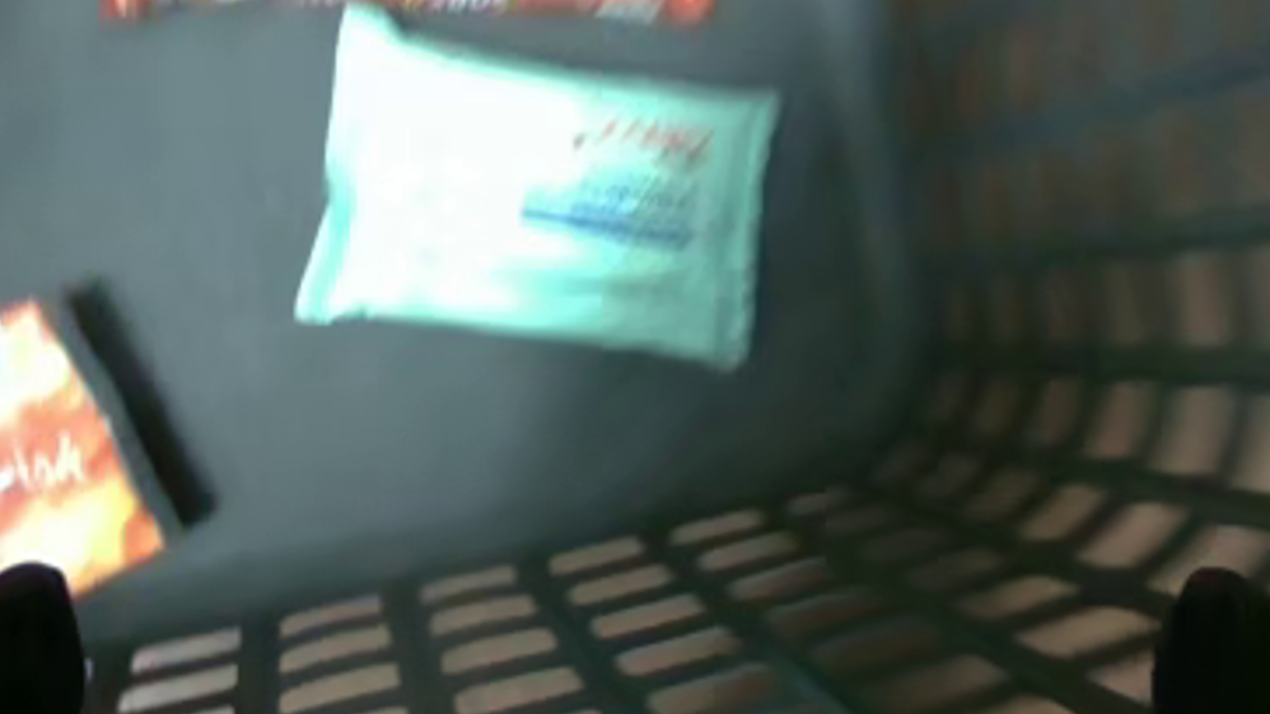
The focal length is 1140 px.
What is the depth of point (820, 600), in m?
0.261
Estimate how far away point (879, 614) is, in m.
0.250
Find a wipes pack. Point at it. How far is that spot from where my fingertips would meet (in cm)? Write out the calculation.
Where the fingertips would meet: at (598, 632), depth: about 9.5 cm
Wipes pack: at (544, 190), depth: about 31.6 cm
Ahead = object depth - fingertip depth = 31.6 - 9.5 = 22.1 cm
Right of the fingertips: about -1.7 cm
Down from the fingertips: about -4.5 cm
Total distance = sqrt(ahead^2 + right^2 + down^2) = sqrt(22.1^2 + (-1.7)^2 + (-4.5)^2) = 22.6 cm
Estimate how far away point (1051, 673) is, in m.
0.215
